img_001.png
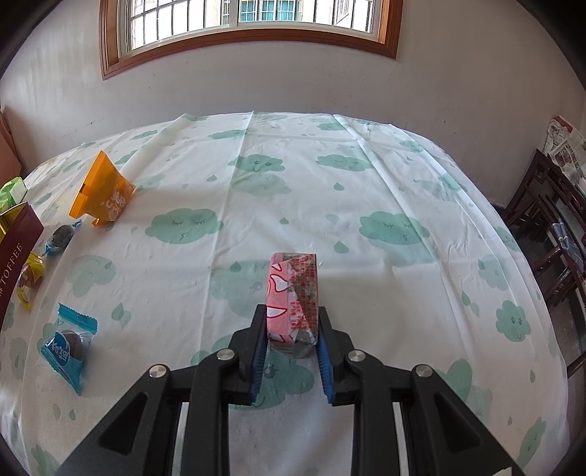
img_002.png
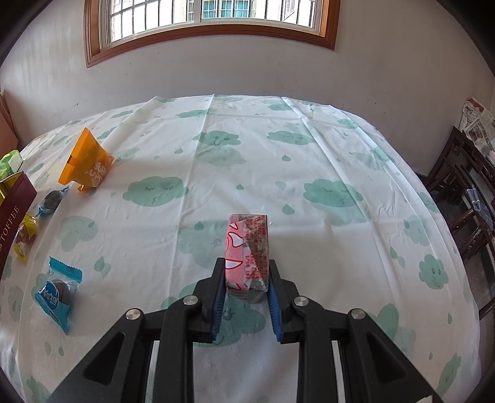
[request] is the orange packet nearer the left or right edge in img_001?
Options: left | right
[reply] left
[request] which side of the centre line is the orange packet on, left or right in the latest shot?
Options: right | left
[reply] left
